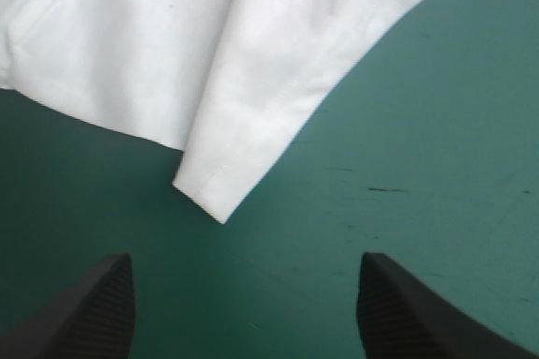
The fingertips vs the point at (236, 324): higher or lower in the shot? higher
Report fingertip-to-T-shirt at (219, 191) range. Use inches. 4.1 in
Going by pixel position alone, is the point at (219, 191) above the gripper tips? yes
